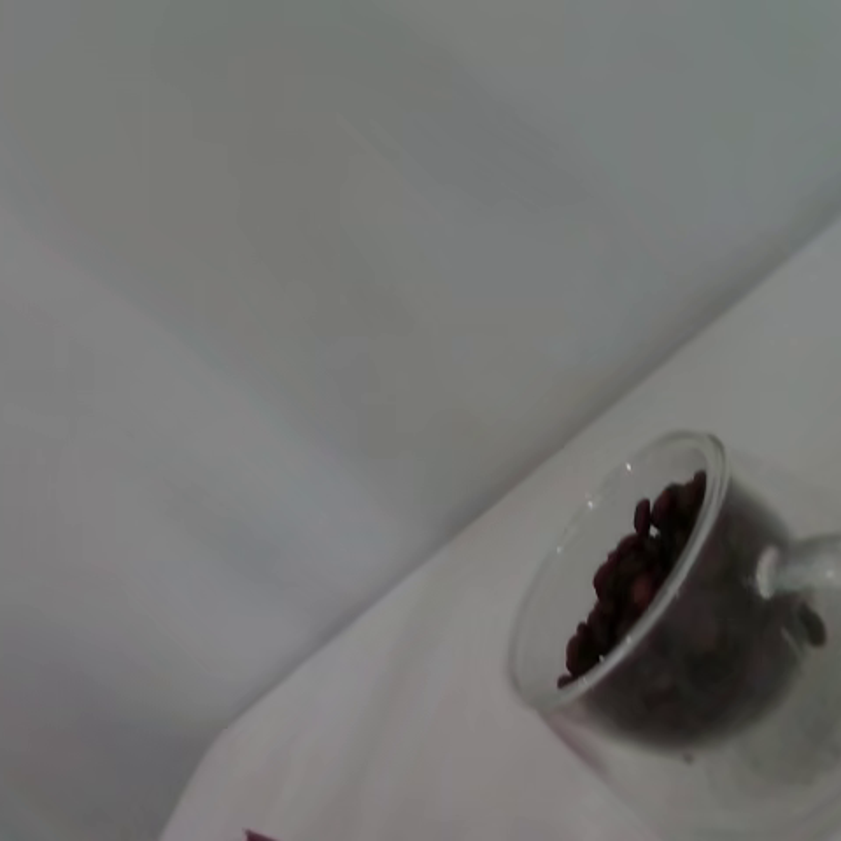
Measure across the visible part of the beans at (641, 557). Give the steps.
Physical size ≈ 6.5 cm
Edges: (564, 685), (689, 478)
Apparent size = √((689 - 564)² + (685 - 478)²) = 242 px
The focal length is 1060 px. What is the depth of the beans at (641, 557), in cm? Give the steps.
Depth = focal length · physical size / apparent size = 1060 · 6.5 / 242 = 28.5 cm
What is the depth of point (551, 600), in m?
0.298
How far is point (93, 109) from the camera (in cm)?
57.2
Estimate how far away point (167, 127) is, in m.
0.568
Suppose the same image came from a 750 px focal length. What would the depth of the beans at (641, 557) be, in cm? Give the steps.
Depth = focal length · physical size / apparent size = 750 · 6.5 / 242 = 20.1 cm
